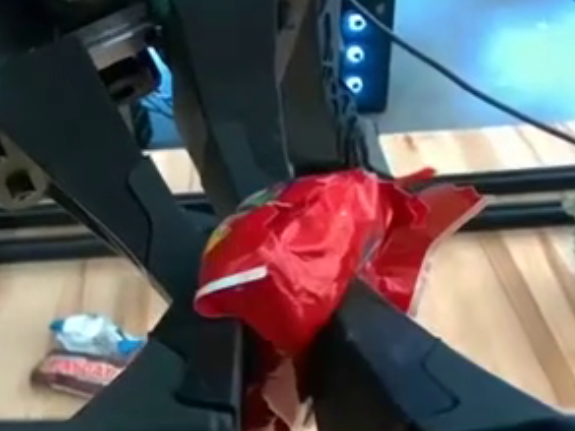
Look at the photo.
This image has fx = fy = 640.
(1) Can you tell how far the surface at (451,48) is from the camera? Report lengths in m. Digits only.
Solution: 2.823
(2) From the surface at (85,311), how far is the surface at (550,272)? Report lengths in m. Digits only.
Solution: 0.437
(3) How far away from the viewer does the surface at (85,311) sit? Report lengths in m. Digits only.
Solution: 0.593
(4) The surface at (404,235) is how far from the surface at (451,48)? Report lengths in m. Digits only.
Solution: 2.892
(5) Range to the surface at (69,184)? Report lengths in m. Digits only.
Solution: 0.107
(6) What's nearer the camera in this picture, the surface at (16,309) or the surface at (404,235)?
Solution: surface at (404,235)
